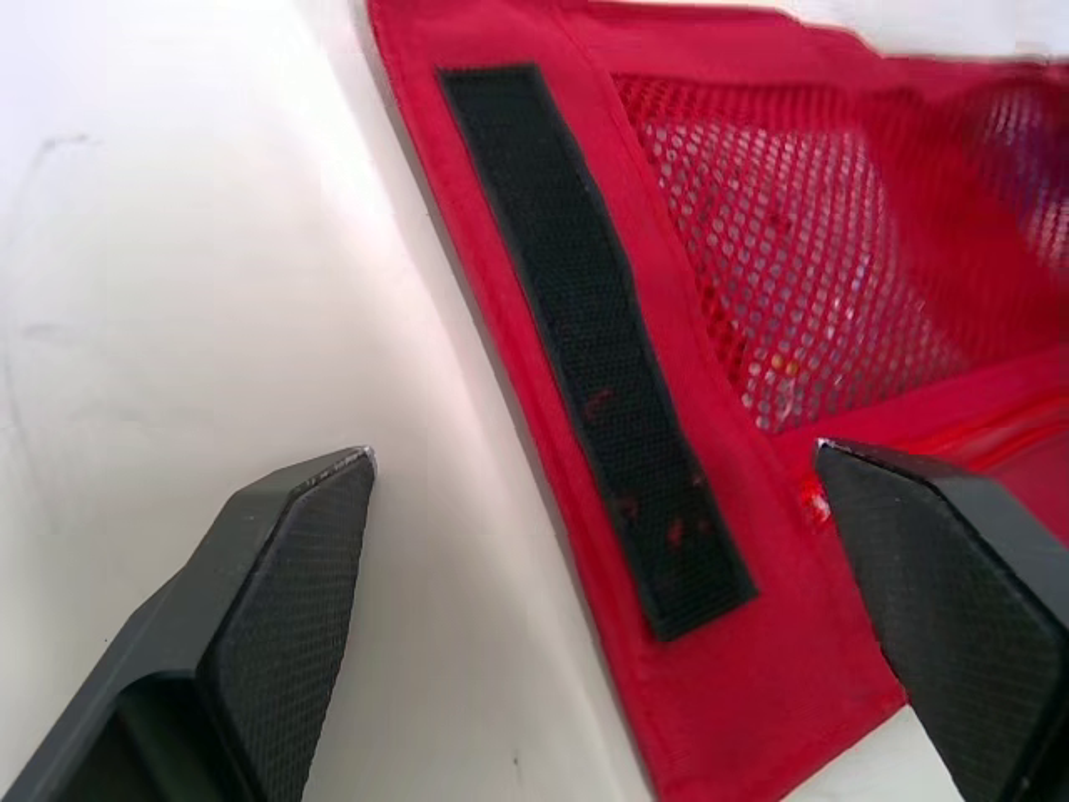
<question>Compute the real length of the velcro strip at [583, 335]. Roughly is fine.</question>
<answer>Looks like 11 cm.</answer>
<question>Give me the depth of the velcro strip at [583, 335]. Roughly is fine.</question>
<answer>11 cm.</answer>
